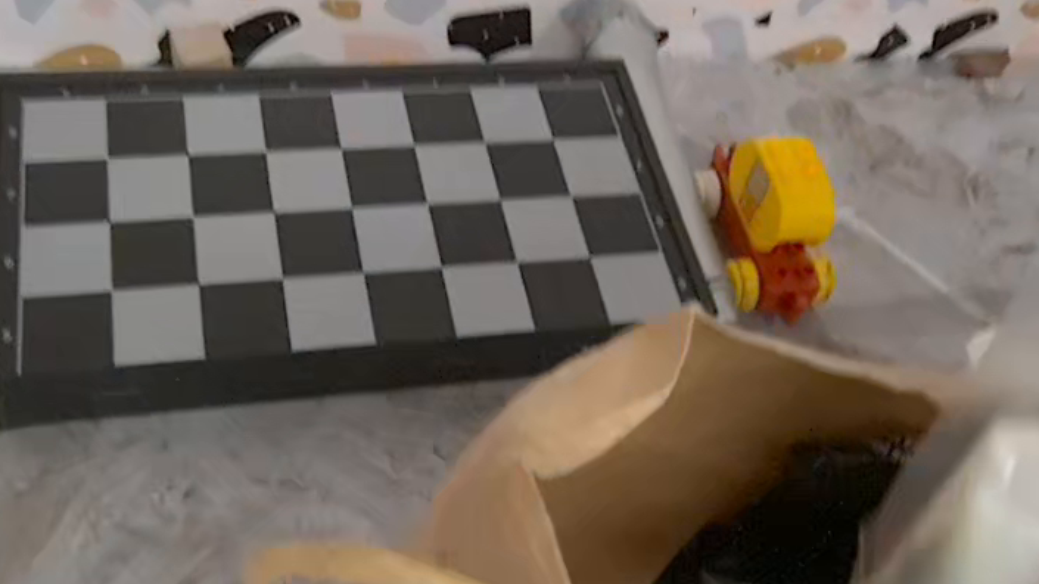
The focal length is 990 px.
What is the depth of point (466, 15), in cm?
63.2
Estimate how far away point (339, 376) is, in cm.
47.7
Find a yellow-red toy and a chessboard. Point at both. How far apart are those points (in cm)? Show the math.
Yellow-red toy: at (761, 189), depth ≈ 53.5 cm
Chessboard: at (239, 232), depth ≈ 48.3 cm
Difference in the image plane ≈ 27.2 cm
Depth difference = 53.5 − 48.3 = 5.2 cm
Straight-line distance = √(difference in the image plane² + depth difference²) = √(27.2² + 5.2²) = 27.7 cm
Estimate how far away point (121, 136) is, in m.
0.499
